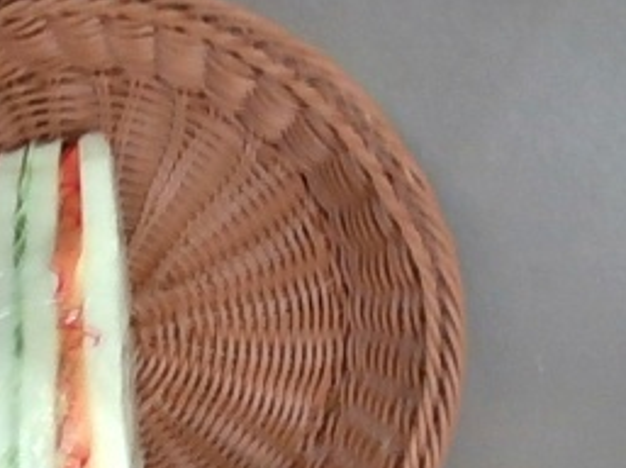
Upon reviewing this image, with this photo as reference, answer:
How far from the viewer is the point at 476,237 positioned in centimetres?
41.9

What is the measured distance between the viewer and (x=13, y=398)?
1.002 feet

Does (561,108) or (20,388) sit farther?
(561,108)

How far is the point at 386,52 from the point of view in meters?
0.40

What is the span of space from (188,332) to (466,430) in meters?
0.14

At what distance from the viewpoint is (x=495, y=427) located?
1.447 feet

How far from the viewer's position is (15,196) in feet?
1.14

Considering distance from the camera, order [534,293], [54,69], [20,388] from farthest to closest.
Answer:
[534,293]
[54,69]
[20,388]

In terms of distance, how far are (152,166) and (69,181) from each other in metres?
0.04

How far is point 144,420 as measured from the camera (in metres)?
0.40

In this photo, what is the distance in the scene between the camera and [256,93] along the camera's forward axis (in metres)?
0.36

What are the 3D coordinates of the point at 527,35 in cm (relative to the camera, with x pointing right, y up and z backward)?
(8.4, 8.0, -40.2)

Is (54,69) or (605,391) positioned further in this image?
(605,391)

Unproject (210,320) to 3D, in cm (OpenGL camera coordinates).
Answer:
(-4.4, -3.6, -39.5)

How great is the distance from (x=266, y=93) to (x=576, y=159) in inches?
5.56

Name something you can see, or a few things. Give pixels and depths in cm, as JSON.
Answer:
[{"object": "basket", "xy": [344, 374], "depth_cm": 41.4}, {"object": "sandwich", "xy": [52, 347], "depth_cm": 31.2}]

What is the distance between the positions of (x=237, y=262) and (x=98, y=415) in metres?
0.10

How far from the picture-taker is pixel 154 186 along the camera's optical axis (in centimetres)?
37.9
